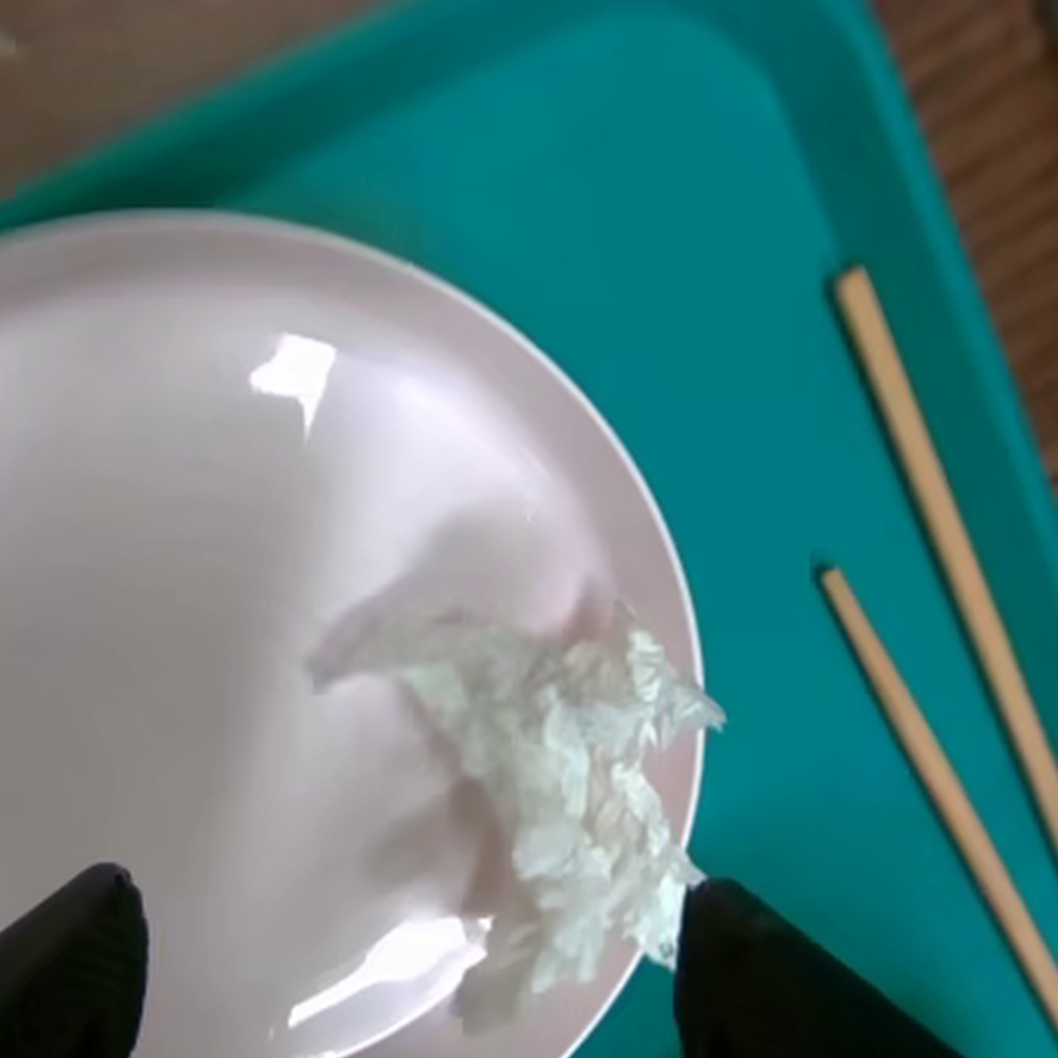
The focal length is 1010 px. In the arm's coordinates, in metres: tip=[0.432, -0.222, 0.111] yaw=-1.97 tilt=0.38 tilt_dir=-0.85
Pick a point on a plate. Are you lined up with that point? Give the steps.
Plate: at (169, 439)
Going straight down, the gripper lands at: (320, 676)
Gap right in the picture ≈ -0.028 m
Gap up in the picture ≈ 0.046 m
Picture right, in the arm's axes = (cos(yaw), sin(yaw)) = (cos(-1.97), sin(-1.97)) = (-0.389, -0.921)
Picture up, in the arm's axes = (-sin(yaw), cos(yaw)) = (0.921, -0.389)
Move = gap right × picture right + gap up × picture up = -0.028 × (-0.389, -0.921) + 0.046 × (0.921, -0.389) = (0.053, 0.008) m
Goal = tip + move = (0.432, -0.222) + (0.053, 0.008) = (0.485, -0.214) m
Distance to move = √(0.053² + 0.008²) = 0.054 m
Lined up (within 0.02 m)? 0.054 ≥ 0.02, so no
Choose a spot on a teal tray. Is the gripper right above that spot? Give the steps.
Teal tray: at (637, 159)
Going straight down, the gripper lands at: (320, 676)
Gap right in the picture ≈ 0.062 m
Gap up in the picture ≈ 0.101 m
Picture right, in the arm's axes = (cos(yaw), sin(yaw)) = (cos(-1.97), sin(-1.97)) = (-0.389, -0.921)
Picture up, in the arm's axes = (-sin(yaw), cos(yaw)) = (0.921, -0.389)
Move = gap right × picture right + gap up × picture up = 0.062 × (-0.389, -0.921) + 0.101 × (0.921, -0.389) = (0.069, -0.096) m
Goal = tip + move = (0.432, -0.222) + (0.069, -0.096) = (0.501, -0.318) m
Distance to move = √(0.069² + (-0.096)²) = 0.118 m
Lined up (within 0.02 m)? 0.118 ≥ 0.02, so no
